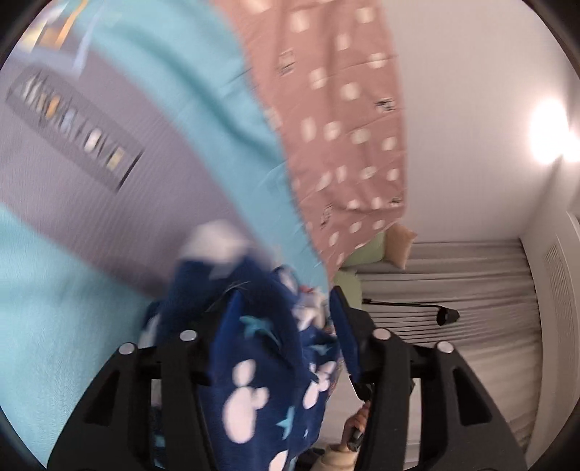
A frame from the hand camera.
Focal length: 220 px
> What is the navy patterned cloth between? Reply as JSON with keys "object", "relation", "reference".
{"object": "navy patterned cloth", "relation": "between", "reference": "black gripper fingers"}
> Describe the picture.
A black two-fingered gripper is at a navy patterned fleece cloth beside a bed with light blue, grey and pink dotted fabric, with a wood-look floor and part of a person's hand in the background.
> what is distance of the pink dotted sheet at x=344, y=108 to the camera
approximately 65.0 cm
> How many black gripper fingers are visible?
Two gripper fingers
